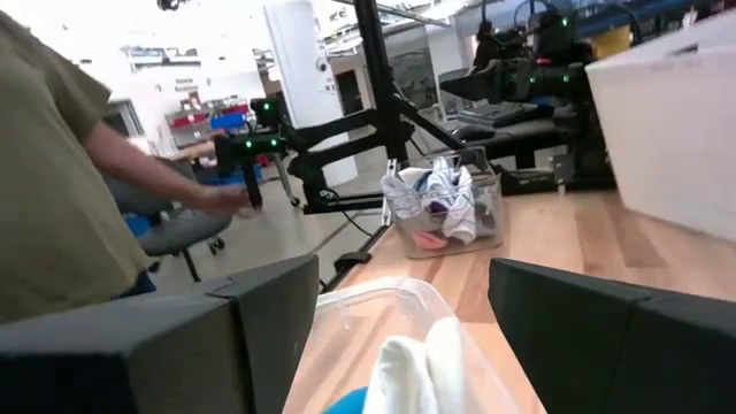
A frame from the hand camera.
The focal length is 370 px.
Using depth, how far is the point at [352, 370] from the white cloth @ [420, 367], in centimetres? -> It comes to 26.4 cm.
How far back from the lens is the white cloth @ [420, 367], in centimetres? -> Depth: 12.9 cm.
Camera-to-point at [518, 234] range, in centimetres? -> Its depth is about 57.2 cm.
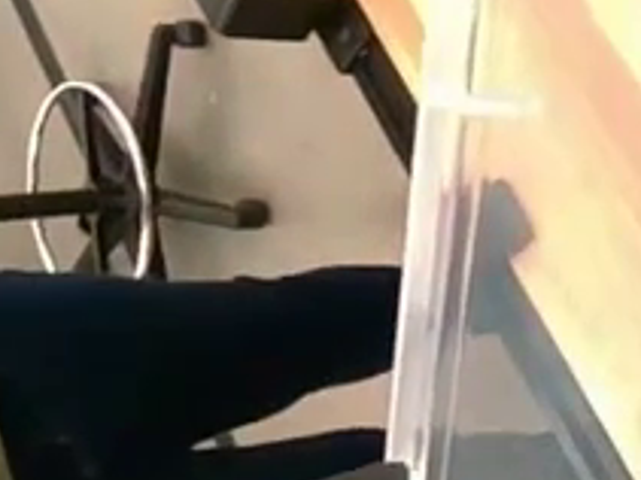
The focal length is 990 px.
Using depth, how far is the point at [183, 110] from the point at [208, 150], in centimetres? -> It comes to 10.9 cm.
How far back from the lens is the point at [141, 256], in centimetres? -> Depth: 204.3 cm.
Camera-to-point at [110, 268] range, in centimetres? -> Its depth is about 215.5 cm.
